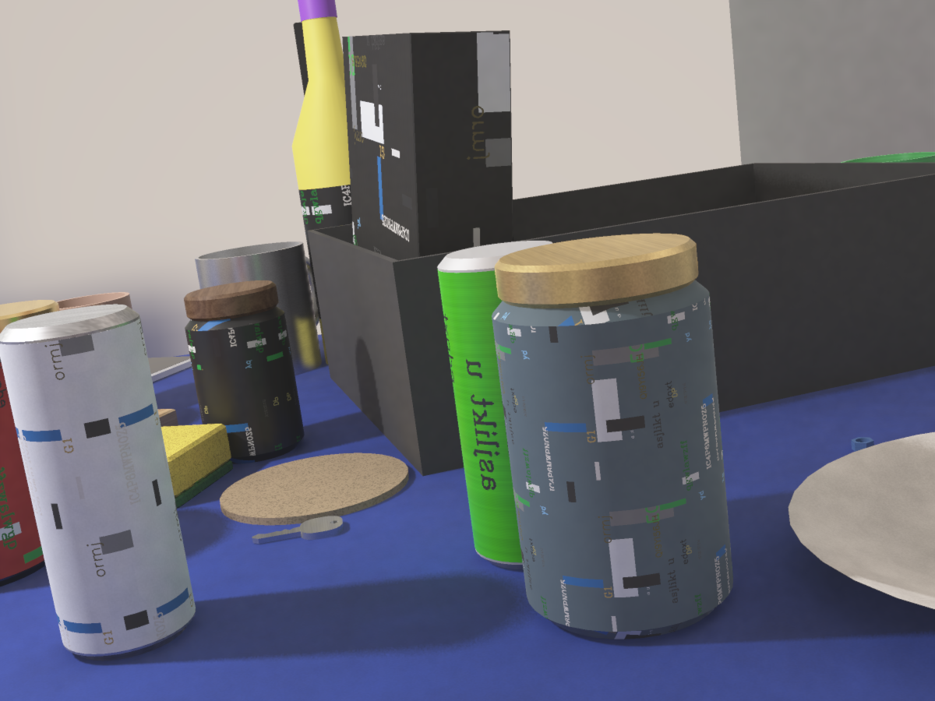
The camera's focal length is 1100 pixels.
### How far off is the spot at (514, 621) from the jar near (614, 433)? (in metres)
0.095 meters.

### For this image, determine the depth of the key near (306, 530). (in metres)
0.539 meters.

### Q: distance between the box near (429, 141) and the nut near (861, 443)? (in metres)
0.292 meters.

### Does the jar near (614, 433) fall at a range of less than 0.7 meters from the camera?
Yep.

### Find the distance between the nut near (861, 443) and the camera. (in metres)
0.557 meters.

